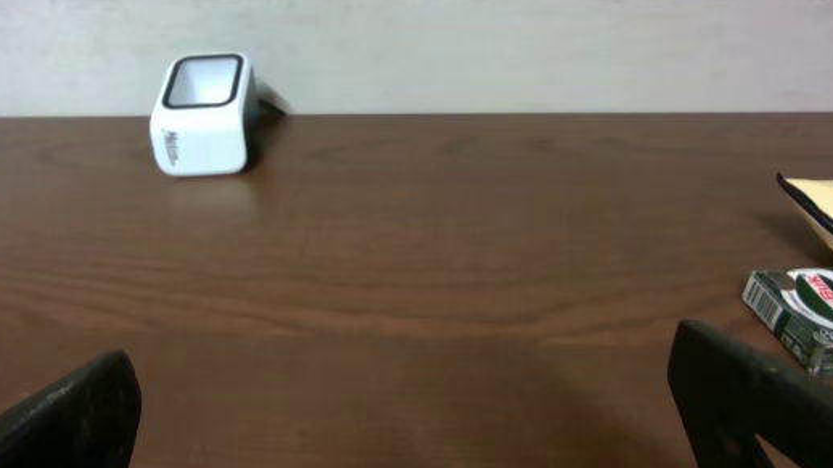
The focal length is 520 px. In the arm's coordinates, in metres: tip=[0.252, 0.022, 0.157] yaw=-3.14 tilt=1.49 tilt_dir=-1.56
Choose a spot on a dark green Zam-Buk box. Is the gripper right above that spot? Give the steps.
Dark green Zam-Buk box: pixel (830, 316)
Spot straight below the gripper: below the picture
Offset right in the picture ≈ 0.242 m
Offset up in the picture ≈ 0.155 m
Picture right, in the arm's axes = (cos(yaw), sin(yaw)) = (cos(-3.14), sin(-3.14)) = (-1.000, -0.002)
Picture up, in the arm's axes = (-sin(yaw), cos(yaw)) = (0.002, -1.000)
Move = offset right × picture right + offset up × picture up = 0.242 × (-1.000, -0.002) + 0.155 × (0.002, -1.000) = (-0.242, -0.155) m
New position = tip + move = (0.252, 0.022) + (-0.242, -0.155) = (0.010, -0.133) m
Length of the move = √((-0.242)² + (-0.155)²) = 0.287 m
Lined up (within 0.02 m)? 0.287 ≥ 0.02, so no
